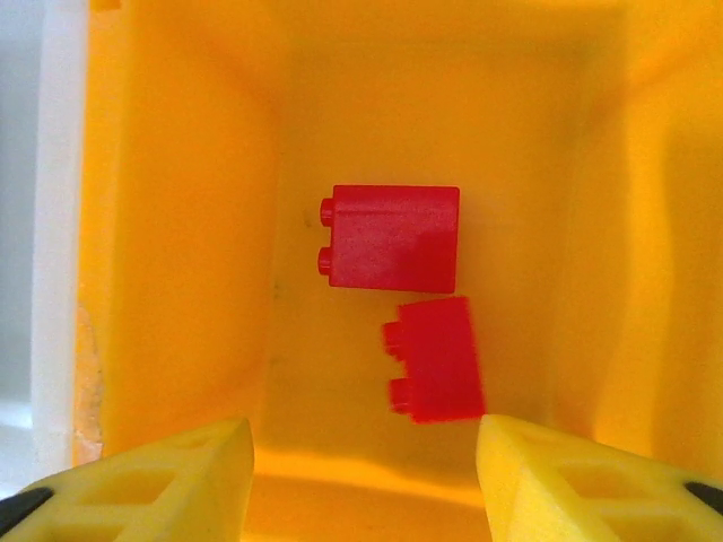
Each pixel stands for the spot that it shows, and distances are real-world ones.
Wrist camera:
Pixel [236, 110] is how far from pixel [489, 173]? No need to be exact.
80 millimetres
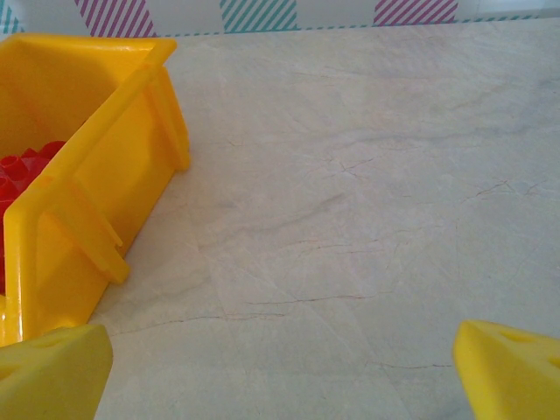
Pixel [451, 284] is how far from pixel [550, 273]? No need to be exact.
50 millimetres
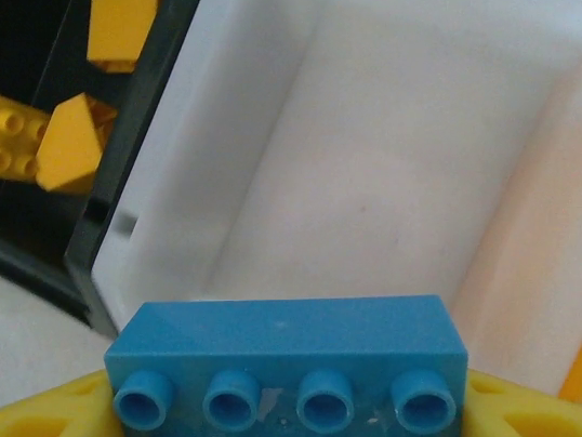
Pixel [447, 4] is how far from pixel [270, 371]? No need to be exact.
148 millimetres
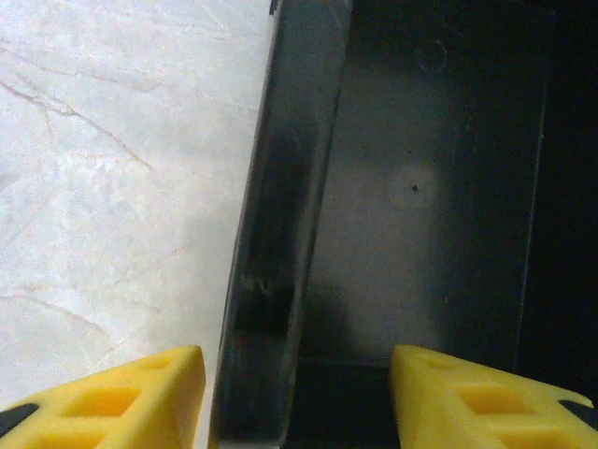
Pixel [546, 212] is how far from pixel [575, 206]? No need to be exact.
11 millimetres
